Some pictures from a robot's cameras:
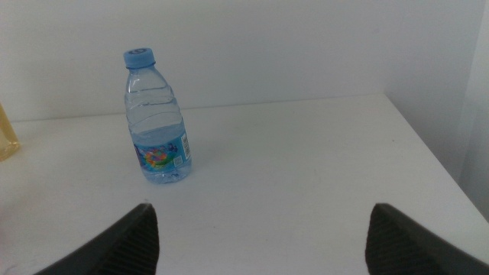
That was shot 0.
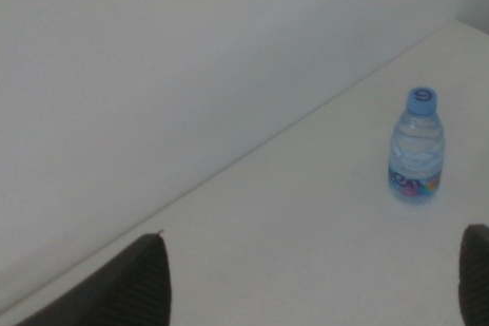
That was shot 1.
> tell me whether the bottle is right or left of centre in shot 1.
right
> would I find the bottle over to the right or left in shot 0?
left
